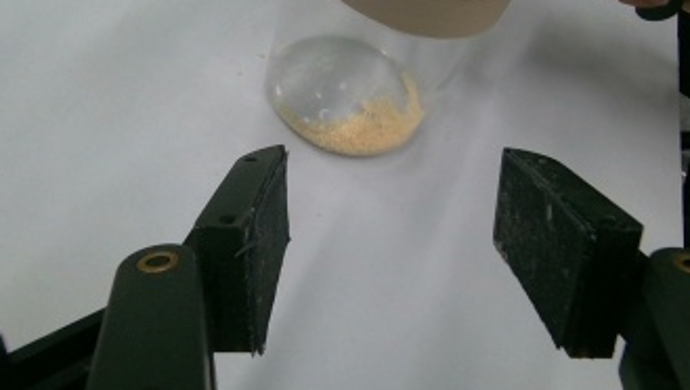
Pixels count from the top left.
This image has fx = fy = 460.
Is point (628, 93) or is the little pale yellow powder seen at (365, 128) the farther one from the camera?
Point (628, 93).

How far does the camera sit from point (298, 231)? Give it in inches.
7 inches.

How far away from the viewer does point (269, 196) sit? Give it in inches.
4 inches.

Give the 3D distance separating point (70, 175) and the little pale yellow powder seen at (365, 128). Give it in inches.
5 inches.

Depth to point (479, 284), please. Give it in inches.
8 inches.

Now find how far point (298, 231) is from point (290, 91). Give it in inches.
2 inches.

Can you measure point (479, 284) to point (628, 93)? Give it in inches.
7 inches.

